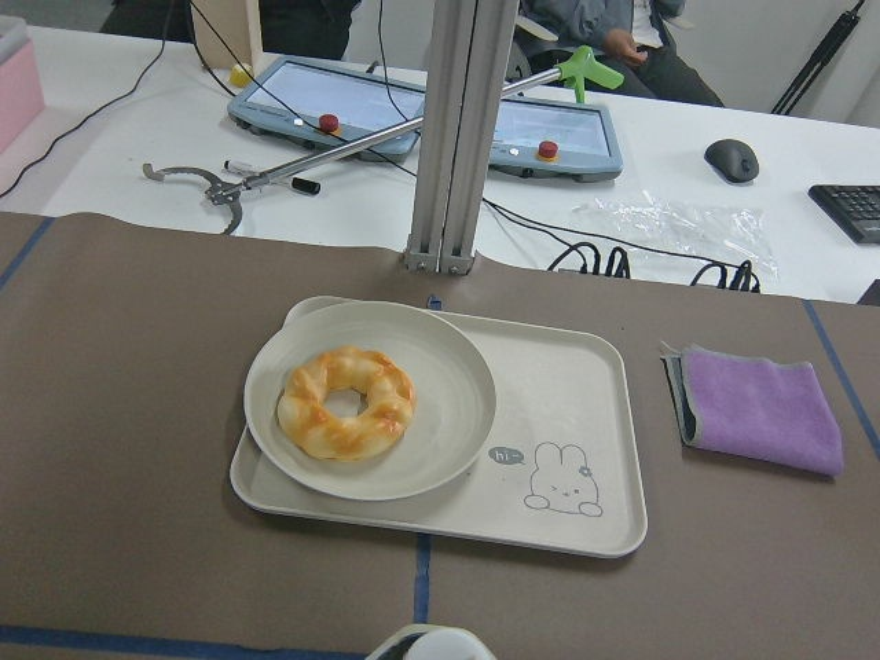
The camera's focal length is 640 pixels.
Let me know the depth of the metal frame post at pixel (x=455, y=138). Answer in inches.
22.1 in.
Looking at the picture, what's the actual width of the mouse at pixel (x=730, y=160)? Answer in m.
0.085 m.
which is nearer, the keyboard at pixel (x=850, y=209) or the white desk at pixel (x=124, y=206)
The white desk.
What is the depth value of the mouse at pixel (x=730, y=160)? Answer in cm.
101.0 cm.
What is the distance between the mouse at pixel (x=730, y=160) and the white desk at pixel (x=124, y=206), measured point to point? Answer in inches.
34.9 in.
